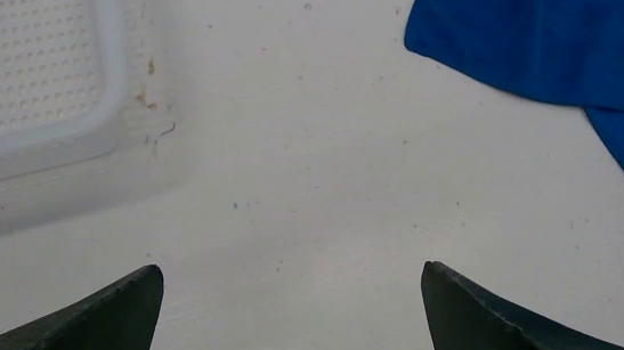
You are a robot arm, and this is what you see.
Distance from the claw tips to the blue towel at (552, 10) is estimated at 43.6 cm.
